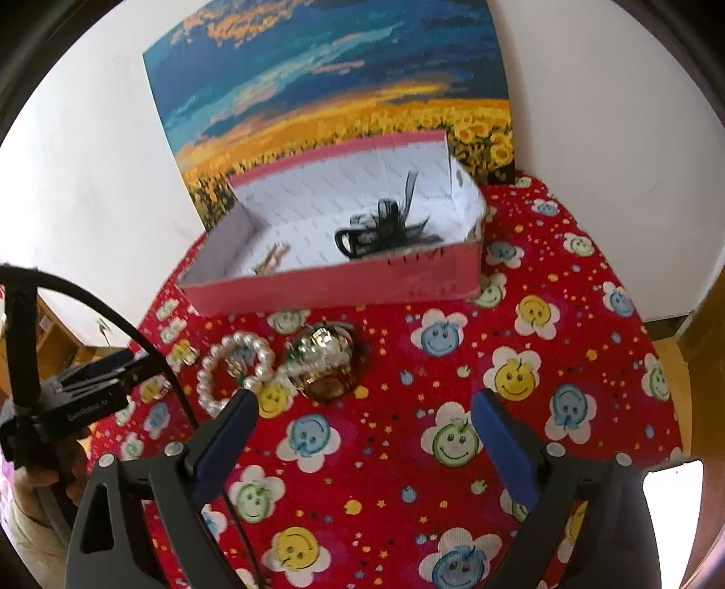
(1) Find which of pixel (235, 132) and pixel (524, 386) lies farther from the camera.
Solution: pixel (235, 132)
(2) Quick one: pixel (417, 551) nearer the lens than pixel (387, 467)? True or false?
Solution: True.
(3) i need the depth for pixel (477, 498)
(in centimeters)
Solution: 11.2
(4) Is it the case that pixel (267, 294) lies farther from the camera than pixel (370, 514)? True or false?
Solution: True.
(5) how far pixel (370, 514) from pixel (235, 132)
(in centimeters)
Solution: 44.4
